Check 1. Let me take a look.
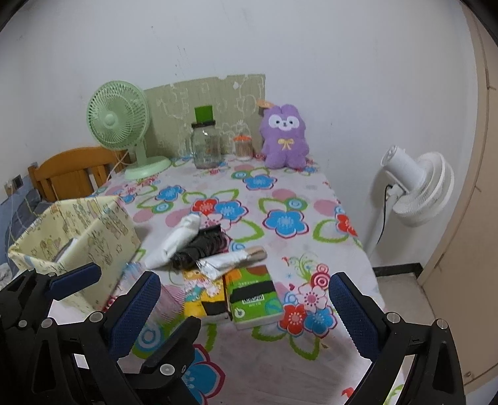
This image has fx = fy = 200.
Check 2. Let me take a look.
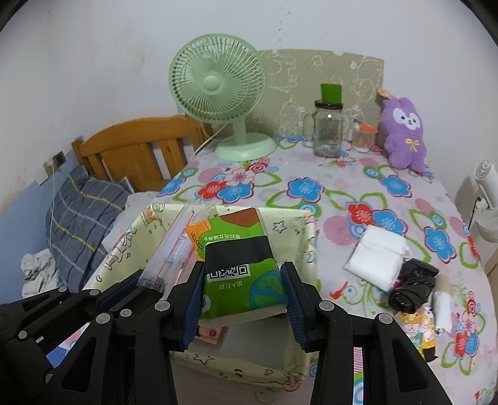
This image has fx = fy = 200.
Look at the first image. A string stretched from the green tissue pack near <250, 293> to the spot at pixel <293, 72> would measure 0.643 m.
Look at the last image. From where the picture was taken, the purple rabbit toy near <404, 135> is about 0.388 m away.
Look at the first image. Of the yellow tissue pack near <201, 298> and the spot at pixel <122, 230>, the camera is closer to the yellow tissue pack near <201, 298>.
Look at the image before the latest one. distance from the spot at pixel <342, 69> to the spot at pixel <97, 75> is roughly 0.939 m
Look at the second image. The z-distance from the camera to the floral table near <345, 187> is 0.378 m.
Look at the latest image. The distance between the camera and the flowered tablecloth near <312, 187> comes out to 0.388 m.
